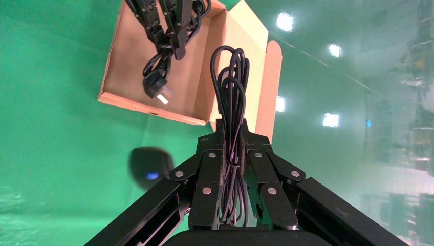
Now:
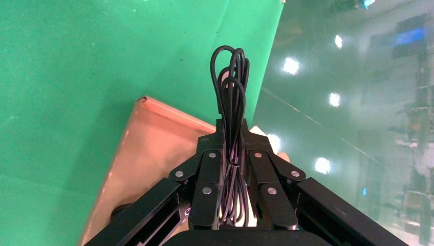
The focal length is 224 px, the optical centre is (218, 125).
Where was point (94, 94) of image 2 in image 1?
out of view
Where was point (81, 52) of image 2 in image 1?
out of view
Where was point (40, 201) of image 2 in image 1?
[65, 55]
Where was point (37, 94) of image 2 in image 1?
out of view
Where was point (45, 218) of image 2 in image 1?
[72, 69]
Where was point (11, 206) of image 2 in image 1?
[42, 55]
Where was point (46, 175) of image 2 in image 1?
[65, 33]
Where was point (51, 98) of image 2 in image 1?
out of view
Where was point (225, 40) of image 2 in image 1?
out of view
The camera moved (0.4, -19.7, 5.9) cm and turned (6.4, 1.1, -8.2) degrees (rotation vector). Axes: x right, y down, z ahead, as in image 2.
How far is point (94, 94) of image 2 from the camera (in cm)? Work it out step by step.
Same point in image 1: out of view, so can't triangulate
Estimated depth ≈ 32.4 cm
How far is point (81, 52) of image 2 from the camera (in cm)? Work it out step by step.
Same point in image 1: out of view, so can't triangulate
Estimated depth ≈ 31.9 cm
